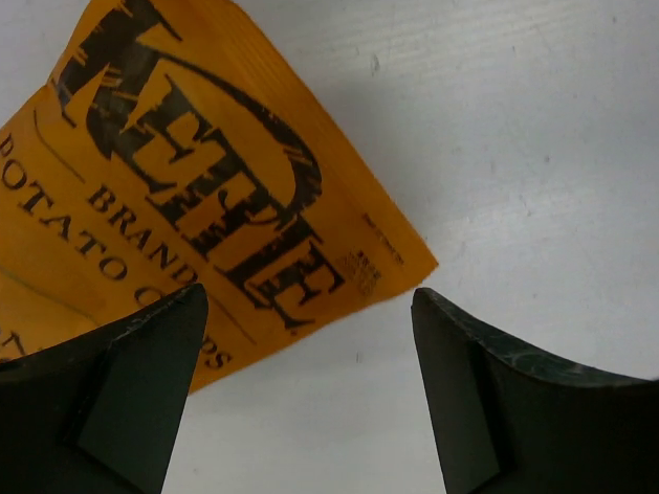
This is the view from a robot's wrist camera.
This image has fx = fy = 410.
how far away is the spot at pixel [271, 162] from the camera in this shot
16.3 centimetres

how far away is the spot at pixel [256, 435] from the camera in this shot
25.8 centimetres

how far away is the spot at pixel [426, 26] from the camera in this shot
17.4 centimetres

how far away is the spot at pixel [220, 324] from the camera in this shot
18.7 centimetres

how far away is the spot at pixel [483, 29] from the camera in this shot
17.3 centimetres

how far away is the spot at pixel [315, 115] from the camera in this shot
16.0 centimetres

